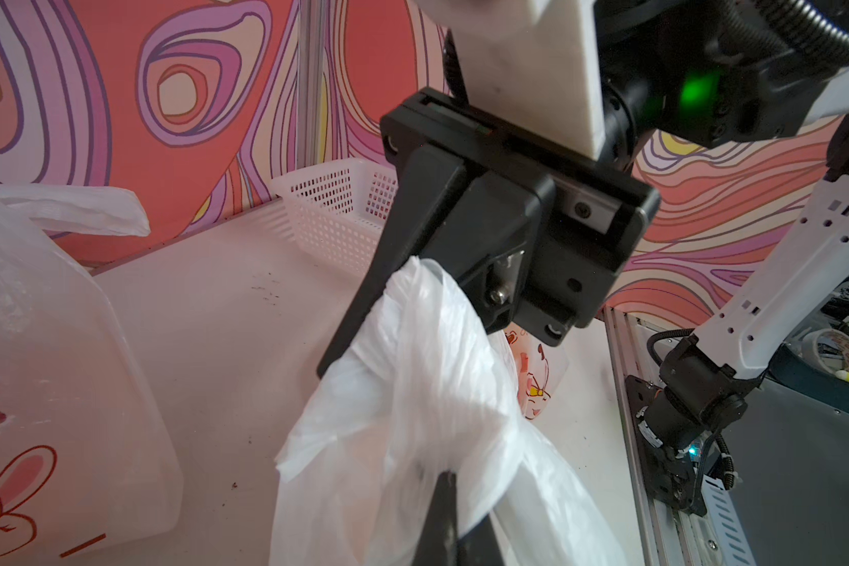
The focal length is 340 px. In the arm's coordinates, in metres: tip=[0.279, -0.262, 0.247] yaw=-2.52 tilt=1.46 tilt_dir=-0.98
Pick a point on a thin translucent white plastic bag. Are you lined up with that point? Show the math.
Thin translucent white plastic bag: at (71, 477)
Spot straight below the gripper: (453, 494)
Gap right in the image: about -0.203 m
Gap up in the image: about 0.073 m
Image right, in the arm's axes = (cos(yaw), sin(yaw)) = (cos(-2.52), sin(-2.52)) = (-0.813, -0.582)
Image up, in the arm's axes = (-sin(yaw), cos(yaw)) = (0.582, -0.813)
Move = gap right * image right + gap up * image up = -0.203 * (-0.813, -0.582) + 0.073 * (0.582, -0.813) = (0.208, 0.059) m
New position = tip + move = (0.279, -0.262) + (0.208, 0.059) = (0.487, -0.203) m
Distance to move = sqrt(0.208^2 + 0.059^2) = 0.216 m
Lined up (within 0.02 m)? 0.216 >= 0.02, so no
